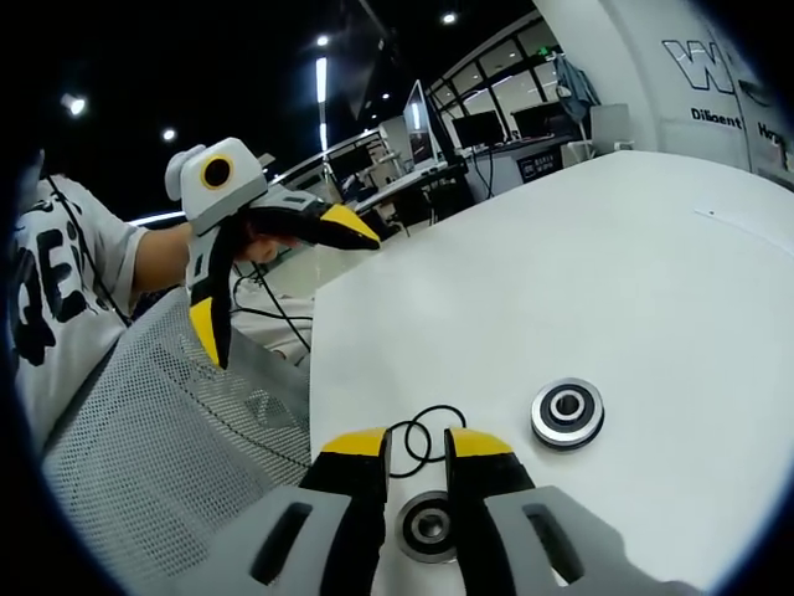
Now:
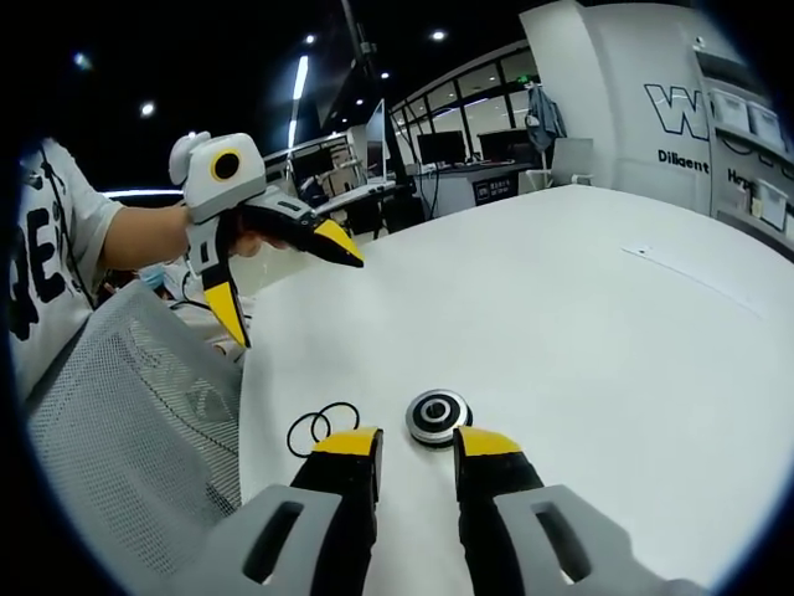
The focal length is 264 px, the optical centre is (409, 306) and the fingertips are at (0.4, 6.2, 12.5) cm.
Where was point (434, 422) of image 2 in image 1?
[567, 420]
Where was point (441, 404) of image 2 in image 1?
[572, 396]
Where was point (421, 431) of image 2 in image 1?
[549, 431]
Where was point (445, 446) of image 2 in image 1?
[578, 447]
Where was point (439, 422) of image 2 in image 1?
[573, 420]
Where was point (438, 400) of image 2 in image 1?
[569, 392]
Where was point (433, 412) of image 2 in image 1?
[563, 408]
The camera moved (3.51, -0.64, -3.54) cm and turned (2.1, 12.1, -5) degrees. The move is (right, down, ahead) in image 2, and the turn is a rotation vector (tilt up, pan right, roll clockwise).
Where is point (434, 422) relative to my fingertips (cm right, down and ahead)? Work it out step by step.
Same point in image 1: (567, 420)
Lens distortion: too large to triangulate
Estimated depth ≈ 15.3 cm
Right of the camera ≈ 1.6 cm
Down from the camera ≈ 7.3 cm
From the fingertips = (right, down, depth) - fingertips = (1.6, 7.3, 15.3) - (0.4, 6.2, 12.5) = (1.2, 1.1, 2.8) cm
If I closed now, would that point be between the fingertips? no
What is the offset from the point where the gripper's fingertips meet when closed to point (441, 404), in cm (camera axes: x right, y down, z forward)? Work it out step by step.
Same point in image 1: (572, 396)
Lens distortion: too large to triangulate
Estimated depth ≈ 16.6 cm
Right of the camera ≈ 2.1 cm
Down from the camera ≈ 6.5 cm
From the fingertips = (right, down, depth) - fingertips = (2.1, 6.5, 16.6) - (0.4, 6.2, 12.5) = (1.7, 0.3, 4.1) cm
If I closed now, would that point be between the fingertips? no
